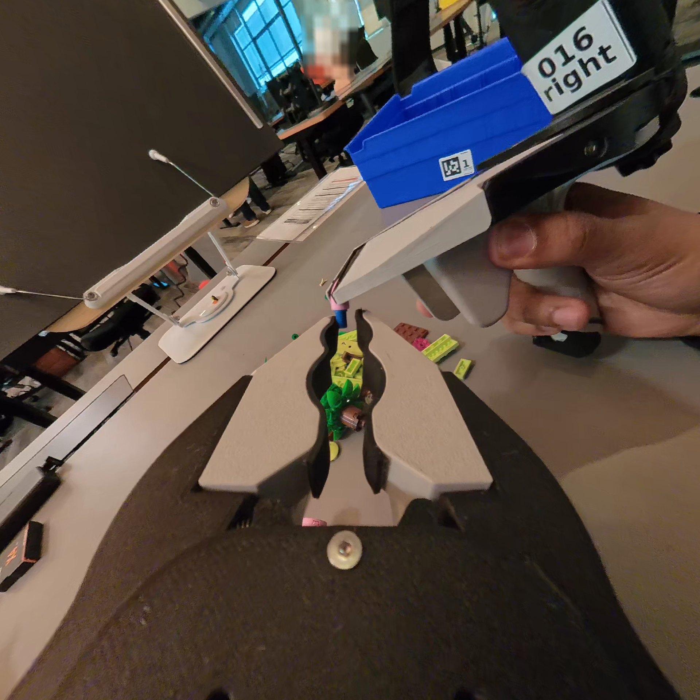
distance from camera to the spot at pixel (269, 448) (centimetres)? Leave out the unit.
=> 7.2
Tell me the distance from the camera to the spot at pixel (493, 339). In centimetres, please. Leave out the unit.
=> 23.1
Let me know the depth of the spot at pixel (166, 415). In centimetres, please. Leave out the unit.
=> 37.7
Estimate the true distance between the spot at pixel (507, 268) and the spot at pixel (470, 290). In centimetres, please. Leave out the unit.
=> 1.8
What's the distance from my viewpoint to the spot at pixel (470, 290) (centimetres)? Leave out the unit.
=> 12.7
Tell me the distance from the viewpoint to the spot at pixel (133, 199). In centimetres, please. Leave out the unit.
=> 37.0
